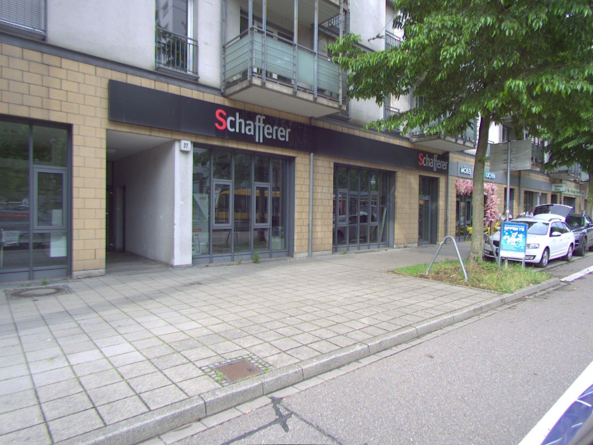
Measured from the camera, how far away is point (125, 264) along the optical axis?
9189mm

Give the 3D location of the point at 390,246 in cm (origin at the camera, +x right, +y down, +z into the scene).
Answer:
(380, 91, 1487)

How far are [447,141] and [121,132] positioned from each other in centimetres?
1234

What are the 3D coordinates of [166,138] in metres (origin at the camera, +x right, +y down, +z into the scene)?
(-3.11, -1.92, 8.72)

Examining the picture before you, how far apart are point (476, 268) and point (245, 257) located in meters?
5.95

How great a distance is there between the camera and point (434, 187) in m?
17.0

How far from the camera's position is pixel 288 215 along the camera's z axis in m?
11.4

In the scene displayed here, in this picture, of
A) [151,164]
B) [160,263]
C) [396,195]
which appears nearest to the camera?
[160,263]

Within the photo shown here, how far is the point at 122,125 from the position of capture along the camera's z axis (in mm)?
7762

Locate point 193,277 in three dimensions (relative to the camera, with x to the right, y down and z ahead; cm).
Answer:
(-215, 110, 765)

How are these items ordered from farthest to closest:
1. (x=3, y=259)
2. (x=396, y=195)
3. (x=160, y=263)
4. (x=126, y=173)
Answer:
(x=396, y=195) → (x=126, y=173) → (x=160, y=263) → (x=3, y=259)

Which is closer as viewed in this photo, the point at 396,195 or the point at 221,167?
the point at 396,195

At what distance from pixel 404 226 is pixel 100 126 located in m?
11.4

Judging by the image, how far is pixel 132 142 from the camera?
9213mm

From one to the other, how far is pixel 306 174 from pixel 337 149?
59.0 inches

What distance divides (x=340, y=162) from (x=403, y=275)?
215 inches

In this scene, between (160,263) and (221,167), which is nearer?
(160,263)

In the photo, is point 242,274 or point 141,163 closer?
point 242,274

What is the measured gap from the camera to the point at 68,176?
24.5 ft

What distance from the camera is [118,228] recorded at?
492 inches

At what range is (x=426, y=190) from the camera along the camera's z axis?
1816 cm

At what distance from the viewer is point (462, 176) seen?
1810 centimetres

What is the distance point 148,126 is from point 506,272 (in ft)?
28.8
